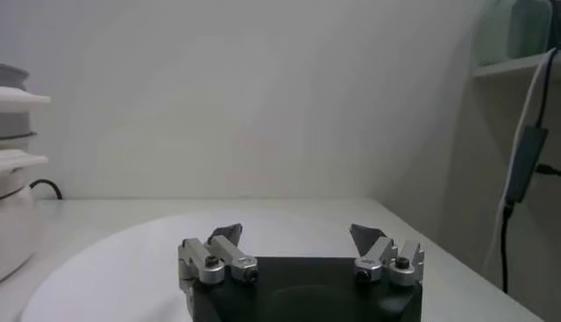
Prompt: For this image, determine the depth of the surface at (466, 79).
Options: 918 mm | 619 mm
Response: 619 mm

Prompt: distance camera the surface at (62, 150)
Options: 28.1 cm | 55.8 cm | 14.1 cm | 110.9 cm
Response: 55.8 cm

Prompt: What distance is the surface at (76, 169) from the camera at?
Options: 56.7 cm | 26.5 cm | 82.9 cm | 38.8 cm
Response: 56.7 cm

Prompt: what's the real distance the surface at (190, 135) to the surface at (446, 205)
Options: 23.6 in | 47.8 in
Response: 23.6 in

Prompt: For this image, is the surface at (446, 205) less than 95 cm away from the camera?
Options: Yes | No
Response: Yes

